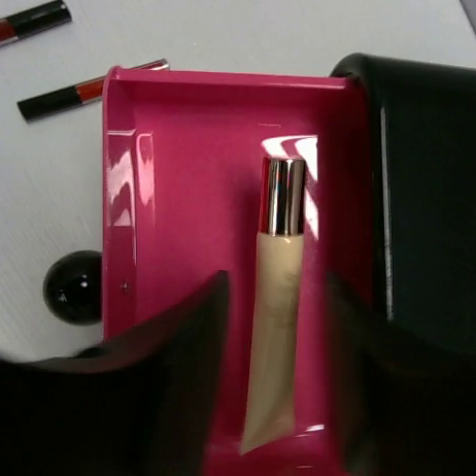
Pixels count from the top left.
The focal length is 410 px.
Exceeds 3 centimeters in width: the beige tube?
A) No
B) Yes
A

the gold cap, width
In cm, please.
1.6 centimeters

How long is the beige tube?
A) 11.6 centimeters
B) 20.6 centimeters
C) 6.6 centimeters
A

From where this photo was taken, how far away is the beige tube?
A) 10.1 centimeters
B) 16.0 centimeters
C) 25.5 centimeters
B

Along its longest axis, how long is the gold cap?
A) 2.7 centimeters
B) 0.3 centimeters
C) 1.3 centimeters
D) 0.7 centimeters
A

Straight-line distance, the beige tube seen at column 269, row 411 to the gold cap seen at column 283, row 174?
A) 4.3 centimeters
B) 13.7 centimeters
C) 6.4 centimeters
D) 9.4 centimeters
D

